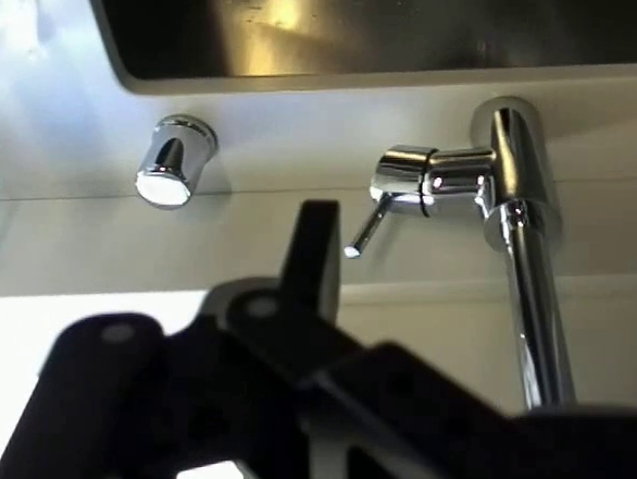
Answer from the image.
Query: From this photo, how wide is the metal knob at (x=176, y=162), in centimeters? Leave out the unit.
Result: 4.1
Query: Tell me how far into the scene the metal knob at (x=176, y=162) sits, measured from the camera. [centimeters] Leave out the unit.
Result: 56.4
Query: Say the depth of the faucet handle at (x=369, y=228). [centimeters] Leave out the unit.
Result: 53.4
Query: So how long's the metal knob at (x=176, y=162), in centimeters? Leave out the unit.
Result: 7.1
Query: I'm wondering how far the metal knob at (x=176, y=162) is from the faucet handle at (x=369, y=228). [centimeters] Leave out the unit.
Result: 14.7
